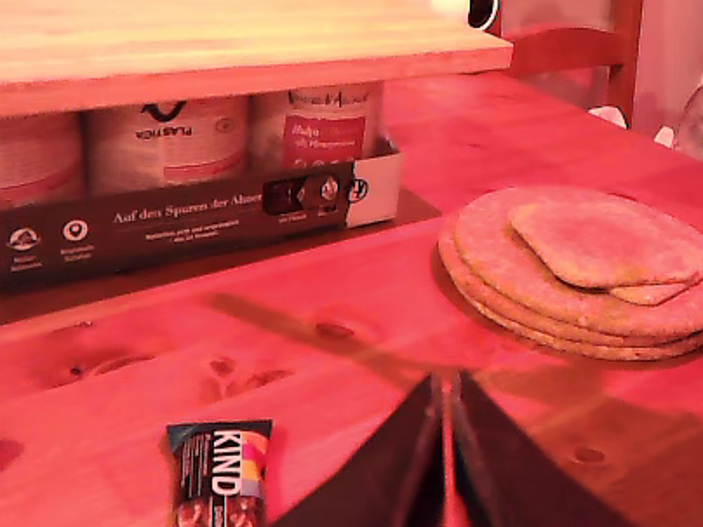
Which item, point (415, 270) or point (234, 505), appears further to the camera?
point (415, 270)

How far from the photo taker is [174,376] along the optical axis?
1.369ft

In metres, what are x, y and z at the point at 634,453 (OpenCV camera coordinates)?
(0.143, 0.096, 0.391)

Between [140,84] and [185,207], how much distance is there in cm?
10.6

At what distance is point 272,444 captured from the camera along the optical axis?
1.244 ft

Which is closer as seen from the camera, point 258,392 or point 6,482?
point 6,482

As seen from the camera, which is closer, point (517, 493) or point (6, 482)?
point (517, 493)

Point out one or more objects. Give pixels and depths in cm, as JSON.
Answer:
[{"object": "shelf", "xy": [148, 16], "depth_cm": 49.7}]

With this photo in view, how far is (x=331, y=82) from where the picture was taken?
0.47 metres

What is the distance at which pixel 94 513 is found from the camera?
33.9 cm

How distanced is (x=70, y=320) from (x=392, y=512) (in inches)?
15.63

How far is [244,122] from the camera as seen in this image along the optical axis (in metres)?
0.51

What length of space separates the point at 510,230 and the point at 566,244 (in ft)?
0.16

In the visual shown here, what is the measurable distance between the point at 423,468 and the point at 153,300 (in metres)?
0.39

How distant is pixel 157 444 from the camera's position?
375 mm

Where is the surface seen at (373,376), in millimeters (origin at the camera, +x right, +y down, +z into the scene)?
(12, 61, 428)

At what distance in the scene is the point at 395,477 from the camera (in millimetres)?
96

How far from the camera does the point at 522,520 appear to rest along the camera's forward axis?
0.08m
